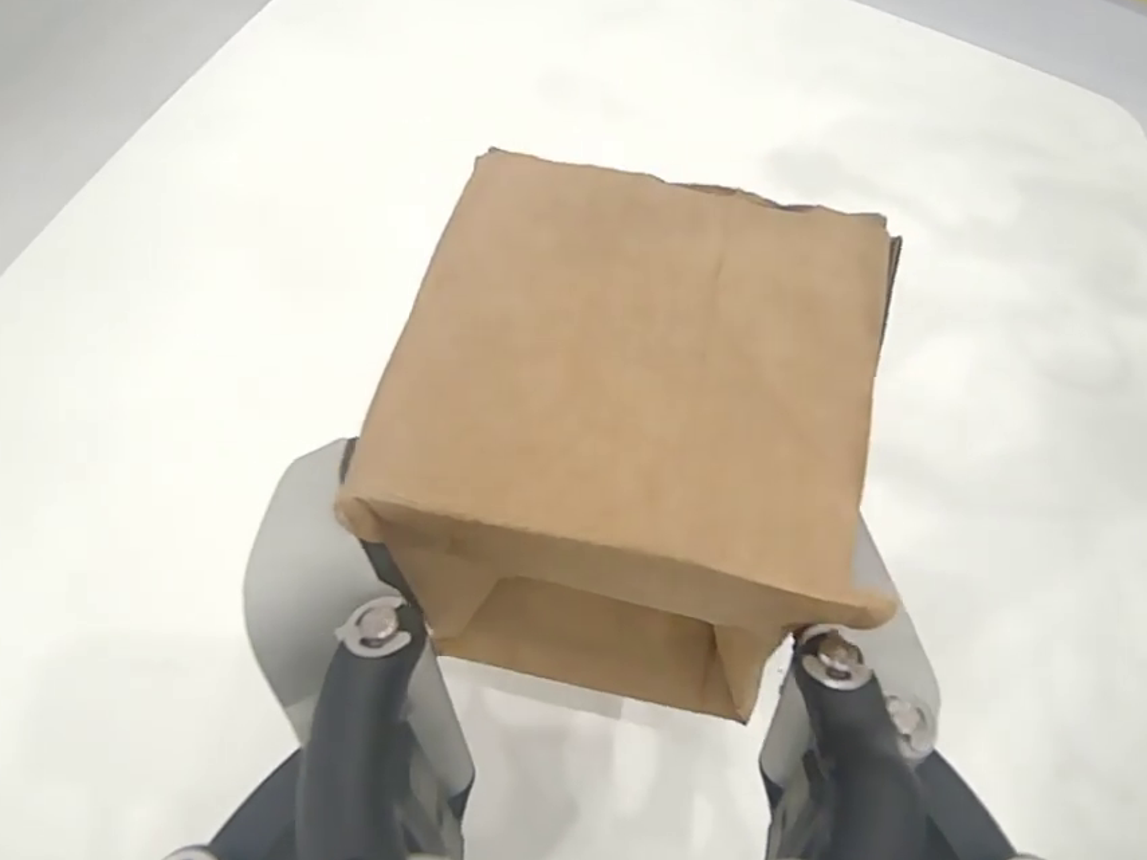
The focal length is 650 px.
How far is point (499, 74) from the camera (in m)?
0.35
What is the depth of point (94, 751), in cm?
17.2
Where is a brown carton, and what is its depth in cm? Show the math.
Pixel: (607, 467)
Endpoints: (377, 391), (863, 477)
Size in the image = √((863 - 377)² + (477 - 391)²) = 494 px
True size ≈ 7.7 cm
Distance from the camera = focal length × true size / size in the image = 650 × 7.7 / 494 = 10.1 cm
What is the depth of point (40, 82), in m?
1.18
